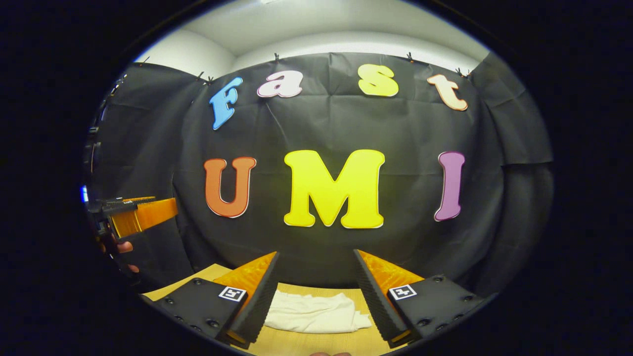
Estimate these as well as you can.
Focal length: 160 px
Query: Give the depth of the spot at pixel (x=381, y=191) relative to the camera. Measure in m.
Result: About 0.509 meters
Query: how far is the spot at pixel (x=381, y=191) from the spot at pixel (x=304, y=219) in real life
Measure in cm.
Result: About 29.5 centimeters
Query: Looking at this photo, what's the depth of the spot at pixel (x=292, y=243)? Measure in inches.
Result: About 22.4 inches
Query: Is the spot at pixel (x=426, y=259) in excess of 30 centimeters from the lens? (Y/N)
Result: Y
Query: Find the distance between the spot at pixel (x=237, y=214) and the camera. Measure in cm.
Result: About 62.3 centimeters
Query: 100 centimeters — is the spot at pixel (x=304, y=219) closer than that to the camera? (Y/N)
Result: Y
